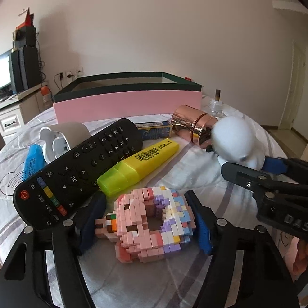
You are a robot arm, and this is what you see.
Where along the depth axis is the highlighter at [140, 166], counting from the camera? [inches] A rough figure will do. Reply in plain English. I'd say 5 in.
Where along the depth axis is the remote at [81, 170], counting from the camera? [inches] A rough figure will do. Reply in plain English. I'd say 4 in.
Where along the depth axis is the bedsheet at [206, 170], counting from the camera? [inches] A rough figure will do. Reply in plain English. I'd say 6 in.
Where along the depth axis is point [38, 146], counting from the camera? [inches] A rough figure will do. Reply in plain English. I'd say 6 in.
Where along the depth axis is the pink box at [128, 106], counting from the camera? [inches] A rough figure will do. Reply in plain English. I'd say 10 in.
